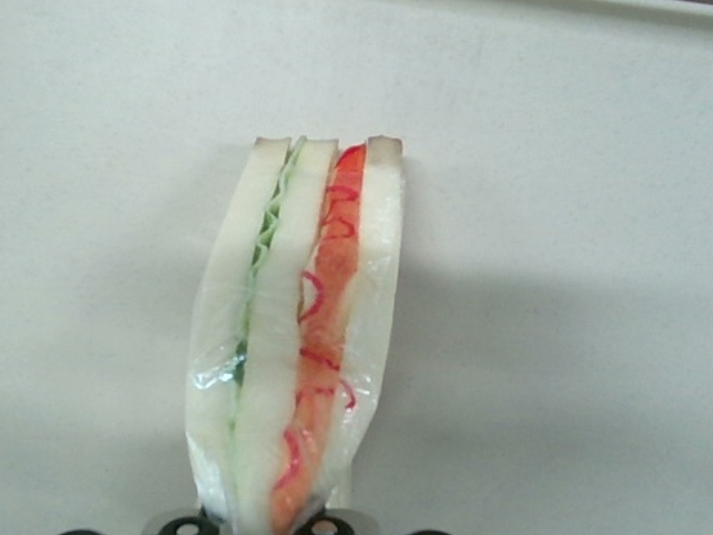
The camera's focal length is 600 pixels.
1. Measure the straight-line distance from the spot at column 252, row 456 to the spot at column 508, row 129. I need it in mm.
141 millimetres
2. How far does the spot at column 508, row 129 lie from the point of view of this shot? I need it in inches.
8.1 inches
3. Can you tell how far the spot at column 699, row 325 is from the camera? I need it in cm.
22.1 centimetres
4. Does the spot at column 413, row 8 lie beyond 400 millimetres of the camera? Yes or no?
No
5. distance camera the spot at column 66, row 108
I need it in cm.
19.9 centimetres
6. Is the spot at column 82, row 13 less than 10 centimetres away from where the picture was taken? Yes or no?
No
